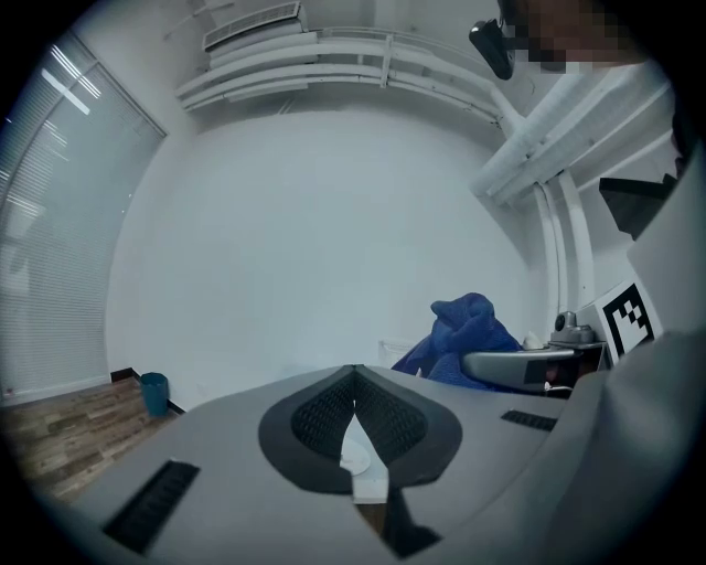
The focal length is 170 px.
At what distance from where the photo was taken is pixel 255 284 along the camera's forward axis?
823 mm

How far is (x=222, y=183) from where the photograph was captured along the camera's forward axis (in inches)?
35.80

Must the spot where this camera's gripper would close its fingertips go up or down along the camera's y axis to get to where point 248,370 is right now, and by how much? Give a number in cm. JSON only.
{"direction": "down", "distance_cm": 42.4}

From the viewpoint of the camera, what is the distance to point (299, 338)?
788mm

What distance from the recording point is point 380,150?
0.935 metres

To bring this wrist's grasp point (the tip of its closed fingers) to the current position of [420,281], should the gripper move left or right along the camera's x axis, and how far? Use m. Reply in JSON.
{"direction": "right", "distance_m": 0.346}

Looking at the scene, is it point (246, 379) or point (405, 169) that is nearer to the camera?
point (246, 379)

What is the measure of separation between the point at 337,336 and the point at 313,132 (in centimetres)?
138.9

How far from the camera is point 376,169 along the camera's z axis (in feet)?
2.999

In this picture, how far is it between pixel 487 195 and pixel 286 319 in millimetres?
1513

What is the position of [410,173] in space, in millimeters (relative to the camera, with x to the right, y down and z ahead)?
(366, -690, 913)

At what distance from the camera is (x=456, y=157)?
37.05 inches

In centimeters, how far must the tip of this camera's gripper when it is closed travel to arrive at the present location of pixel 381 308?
72.0

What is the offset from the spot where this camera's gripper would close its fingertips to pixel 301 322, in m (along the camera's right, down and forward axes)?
(-0.264, 0.147, 0.690)

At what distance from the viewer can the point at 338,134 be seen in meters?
0.957

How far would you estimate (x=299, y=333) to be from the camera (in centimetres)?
79.1

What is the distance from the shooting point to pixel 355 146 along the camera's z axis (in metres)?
0.939

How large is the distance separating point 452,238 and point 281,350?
111.7 centimetres

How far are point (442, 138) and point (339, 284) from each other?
1382 mm

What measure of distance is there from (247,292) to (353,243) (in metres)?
0.632

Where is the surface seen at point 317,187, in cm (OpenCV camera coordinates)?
(-21.3, -56.9, 89.8)

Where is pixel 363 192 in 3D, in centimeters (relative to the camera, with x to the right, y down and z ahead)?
(6.1, -52.2, 89.3)

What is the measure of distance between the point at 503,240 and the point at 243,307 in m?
1.650
